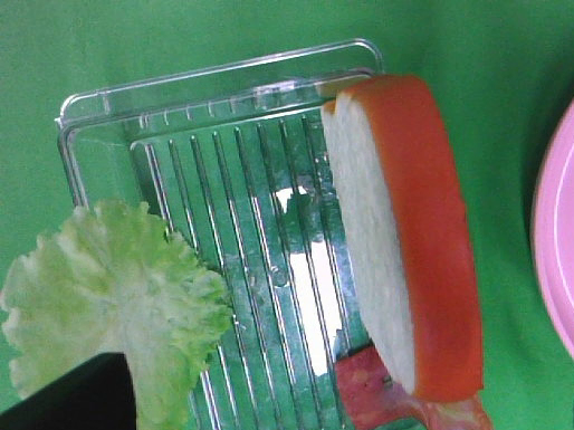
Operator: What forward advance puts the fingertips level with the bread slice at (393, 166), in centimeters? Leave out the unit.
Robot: 3.3
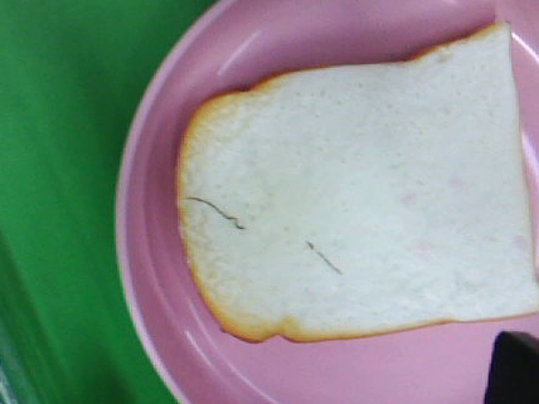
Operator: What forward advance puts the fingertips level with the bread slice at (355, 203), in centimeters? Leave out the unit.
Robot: 11.6
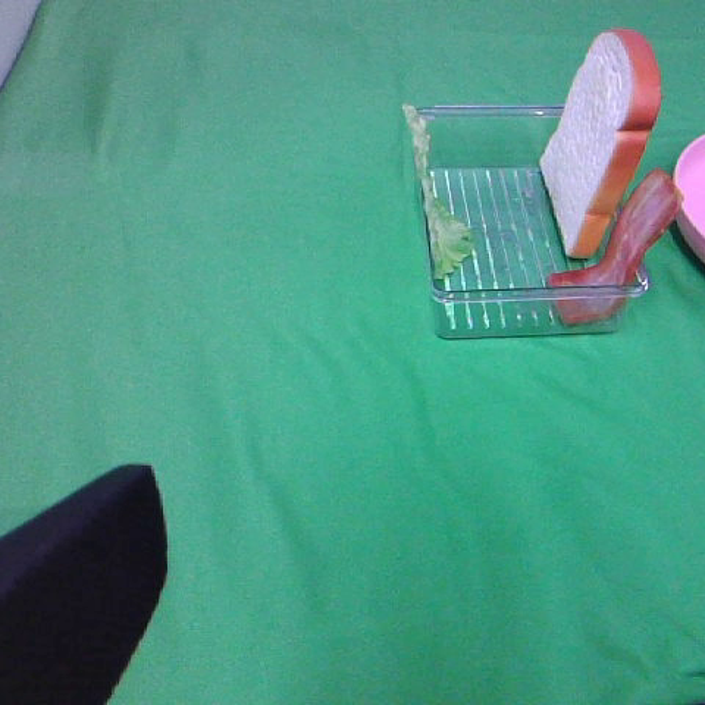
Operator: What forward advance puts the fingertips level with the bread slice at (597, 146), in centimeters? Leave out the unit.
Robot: 37.8
